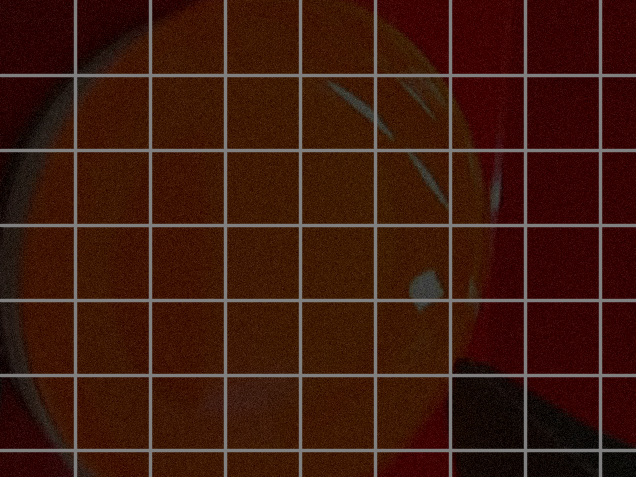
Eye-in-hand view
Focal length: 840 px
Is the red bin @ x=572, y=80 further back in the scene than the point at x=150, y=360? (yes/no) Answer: yes
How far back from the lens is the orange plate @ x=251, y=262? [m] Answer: about 0.246m
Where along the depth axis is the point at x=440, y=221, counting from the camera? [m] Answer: about 0.275m
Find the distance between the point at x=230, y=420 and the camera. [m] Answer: about 0.246m
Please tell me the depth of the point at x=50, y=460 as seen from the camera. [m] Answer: about 0.269m
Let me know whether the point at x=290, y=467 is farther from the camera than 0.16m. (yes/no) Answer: yes
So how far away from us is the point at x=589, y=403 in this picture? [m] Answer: about 0.334m
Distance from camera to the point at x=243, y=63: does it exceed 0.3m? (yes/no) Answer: no
